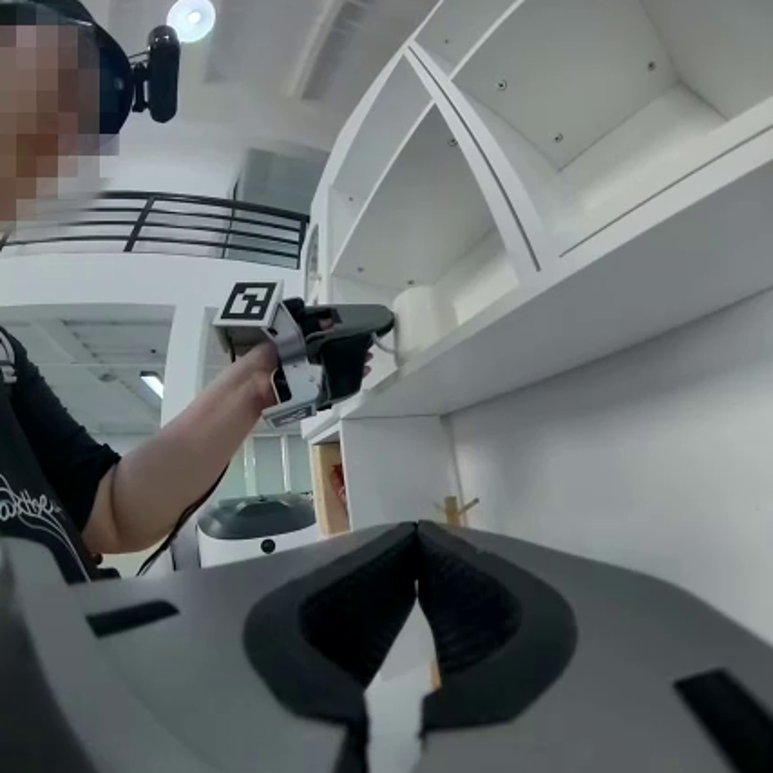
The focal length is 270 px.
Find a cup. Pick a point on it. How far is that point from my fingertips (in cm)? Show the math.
Where the fingertips would meet: pixel (401, 520), depth ≈ 10.7 cm
Cup: pixel (420, 317), depth ≈ 31.0 cm
Forward = object depth - fingertip depth = 31.0 - 10.7 = 20.3 cm
Right of the fingertips ≈ 1.0 cm
Down from the fingertips ≈ -13.9 cm
Straight-line distance = √(forward² + right² + down²) = √(20.3² + 1.0² + (-13.9)²) = 24.6 cm
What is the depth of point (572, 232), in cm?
13.7
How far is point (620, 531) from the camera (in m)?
0.30
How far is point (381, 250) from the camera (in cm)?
50.7
